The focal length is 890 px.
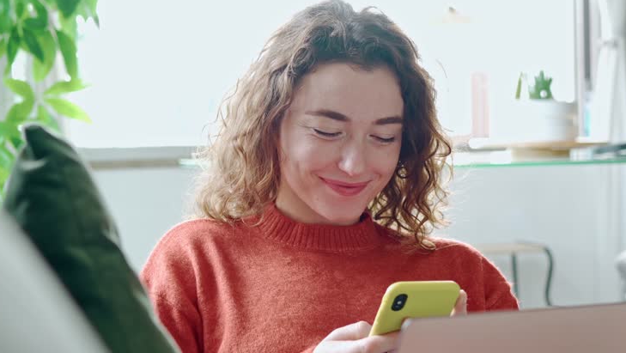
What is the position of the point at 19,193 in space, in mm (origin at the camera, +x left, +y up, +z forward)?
(241, -14, 733)

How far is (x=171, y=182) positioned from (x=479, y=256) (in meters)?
1.98

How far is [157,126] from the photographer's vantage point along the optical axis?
3.38m

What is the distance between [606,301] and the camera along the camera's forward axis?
3.52m

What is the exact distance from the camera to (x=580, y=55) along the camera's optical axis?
12.2 ft

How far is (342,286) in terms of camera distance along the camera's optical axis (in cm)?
131

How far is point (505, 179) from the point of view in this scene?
3.47m

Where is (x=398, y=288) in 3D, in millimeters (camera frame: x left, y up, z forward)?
(-91, -118, 937)

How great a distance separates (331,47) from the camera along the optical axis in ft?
4.40

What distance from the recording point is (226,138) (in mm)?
1511

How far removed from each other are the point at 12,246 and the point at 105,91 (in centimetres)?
311

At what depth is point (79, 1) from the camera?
1.81m

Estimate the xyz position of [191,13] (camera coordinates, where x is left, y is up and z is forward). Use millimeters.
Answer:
(456, 610, 3342)

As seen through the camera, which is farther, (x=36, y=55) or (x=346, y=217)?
(x=36, y=55)

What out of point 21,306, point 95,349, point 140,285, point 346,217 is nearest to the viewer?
point 21,306

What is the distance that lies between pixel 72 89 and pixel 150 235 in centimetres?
116

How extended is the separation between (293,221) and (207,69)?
2.09 metres

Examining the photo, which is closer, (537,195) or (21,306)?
(21,306)

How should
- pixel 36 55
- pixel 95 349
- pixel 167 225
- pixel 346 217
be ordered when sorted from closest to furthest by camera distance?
pixel 95 349
pixel 346 217
pixel 36 55
pixel 167 225

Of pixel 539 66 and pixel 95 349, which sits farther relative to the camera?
pixel 539 66

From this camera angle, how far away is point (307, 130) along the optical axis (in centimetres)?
133

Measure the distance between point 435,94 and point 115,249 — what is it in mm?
808

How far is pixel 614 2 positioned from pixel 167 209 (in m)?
1.92
